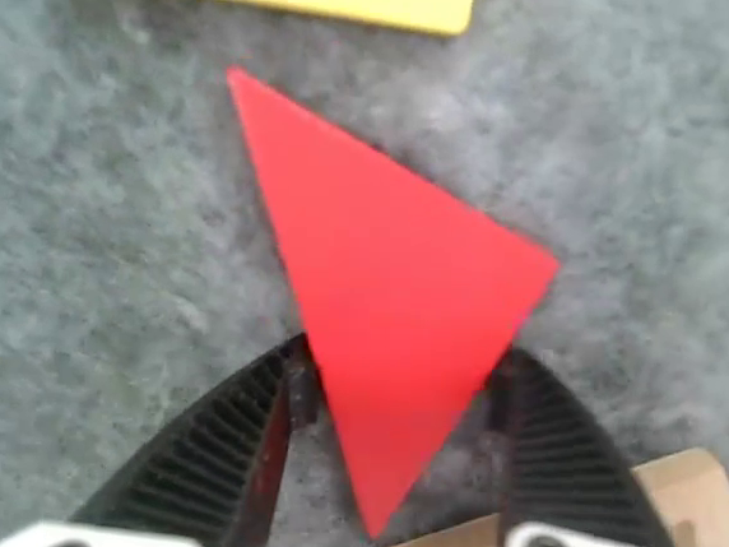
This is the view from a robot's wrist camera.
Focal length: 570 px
- I'd like the distance from the camera to point x=114, y=468. Roughly is fine. Say it as you would aloud.
- One hundred twenty-two millimetres.
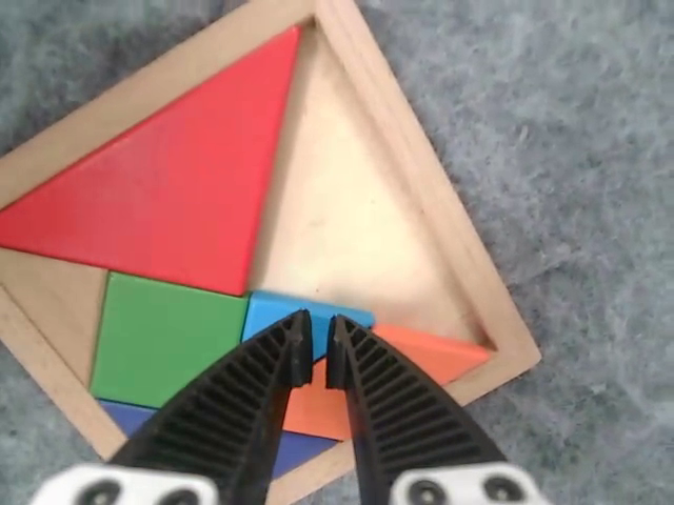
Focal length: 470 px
- I'd like the distance from the camera to the square wooden tray at pixel x=421, y=179. Roughly is fine. Say it as you would aloud.
- One hundred twenty-six millimetres.
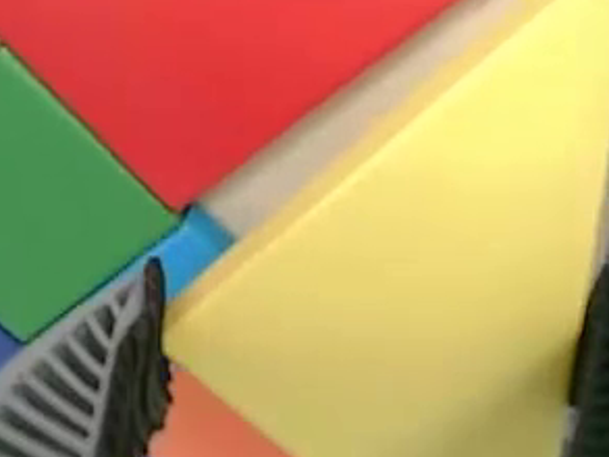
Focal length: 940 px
- I'd like the distance from the camera to point x=292, y=121. Roughly is fine. Say it as you would aloud.
- One hundred thirty millimetres.
